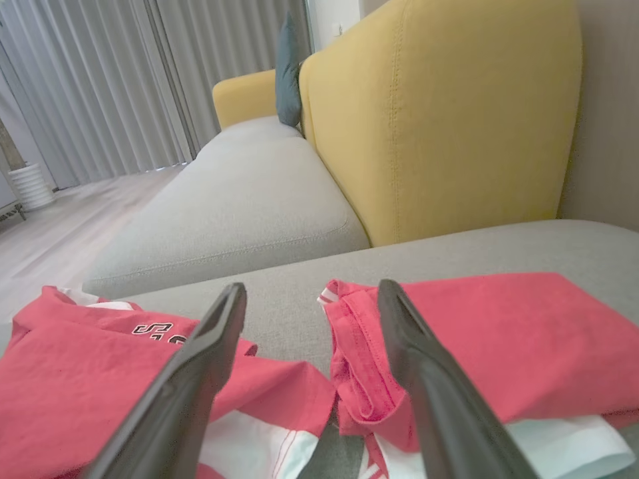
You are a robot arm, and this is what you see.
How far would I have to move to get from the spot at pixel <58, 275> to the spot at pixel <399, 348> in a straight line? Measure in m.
It comes to 1.86m.
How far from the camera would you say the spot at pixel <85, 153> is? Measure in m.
Its depth is about 3.47m.
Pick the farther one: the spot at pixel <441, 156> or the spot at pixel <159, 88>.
Probably the spot at pixel <159, 88>.
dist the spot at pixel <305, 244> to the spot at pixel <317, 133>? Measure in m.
Straight line: 0.82m.
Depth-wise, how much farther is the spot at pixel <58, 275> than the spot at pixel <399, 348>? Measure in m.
I'd say 1.38m.
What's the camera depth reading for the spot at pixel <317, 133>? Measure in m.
Approximately 1.30m.
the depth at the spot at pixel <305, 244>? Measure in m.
It's about 0.59m away.
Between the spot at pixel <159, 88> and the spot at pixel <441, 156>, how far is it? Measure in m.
About 3.62m apart.
